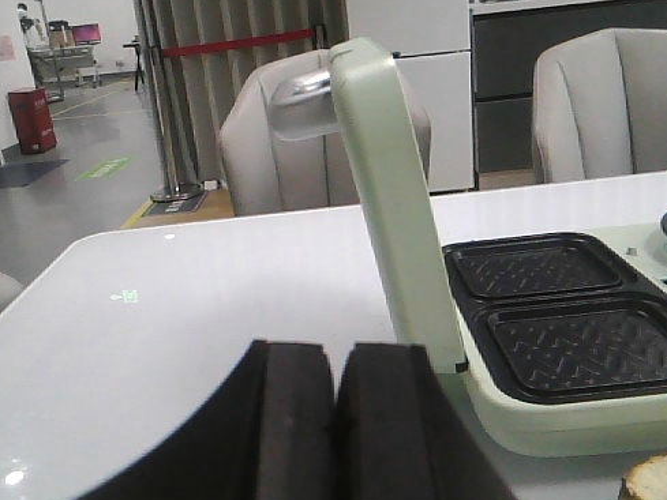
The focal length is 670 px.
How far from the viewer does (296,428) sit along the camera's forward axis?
9.2 centimetres

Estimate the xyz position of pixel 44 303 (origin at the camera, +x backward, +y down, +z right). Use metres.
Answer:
(-0.719, 0.056, -0.307)

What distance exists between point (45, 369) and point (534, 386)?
41.0 cm

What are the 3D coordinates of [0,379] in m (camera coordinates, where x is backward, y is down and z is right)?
(-0.570, 0.108, -0.279)

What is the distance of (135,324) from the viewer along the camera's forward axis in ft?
2.104

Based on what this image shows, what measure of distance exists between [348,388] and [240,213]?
4.851ft

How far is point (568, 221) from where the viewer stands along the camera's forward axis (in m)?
0.787

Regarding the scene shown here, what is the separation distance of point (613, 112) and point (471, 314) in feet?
3.501

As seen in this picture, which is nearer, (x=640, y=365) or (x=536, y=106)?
(x=640, y=365)

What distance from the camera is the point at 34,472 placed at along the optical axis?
17.56 inches

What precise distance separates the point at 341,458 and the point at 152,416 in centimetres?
43.7

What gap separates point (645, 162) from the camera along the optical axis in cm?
137.4

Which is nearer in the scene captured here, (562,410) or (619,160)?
(562,410)

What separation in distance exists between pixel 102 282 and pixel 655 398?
1.939 ft

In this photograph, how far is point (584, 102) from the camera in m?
1.341

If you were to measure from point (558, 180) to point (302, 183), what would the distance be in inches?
24.40

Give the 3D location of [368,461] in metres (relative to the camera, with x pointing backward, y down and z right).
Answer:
(-0.082, 0.026, 0.004)

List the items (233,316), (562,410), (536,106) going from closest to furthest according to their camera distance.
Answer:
(562,410), (233,316), (536,106)

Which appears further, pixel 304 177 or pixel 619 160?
pixel 304 177

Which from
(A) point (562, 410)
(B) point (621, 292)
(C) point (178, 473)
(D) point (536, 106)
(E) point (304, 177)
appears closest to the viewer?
(C) point (178, 473)

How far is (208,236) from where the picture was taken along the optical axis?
87.8 centimetres

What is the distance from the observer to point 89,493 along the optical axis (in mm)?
73

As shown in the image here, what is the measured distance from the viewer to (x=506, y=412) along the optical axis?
1.175 feet
